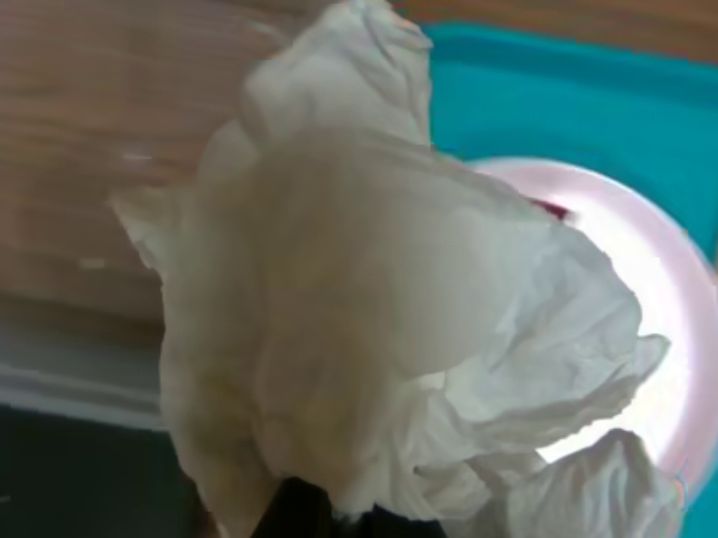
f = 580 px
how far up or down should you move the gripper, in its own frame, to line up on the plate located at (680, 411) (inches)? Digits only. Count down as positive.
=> 3.9
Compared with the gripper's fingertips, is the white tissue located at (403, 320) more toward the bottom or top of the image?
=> top
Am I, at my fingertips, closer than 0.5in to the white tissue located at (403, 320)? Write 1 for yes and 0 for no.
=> 0
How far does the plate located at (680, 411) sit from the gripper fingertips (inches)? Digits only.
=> 8.8
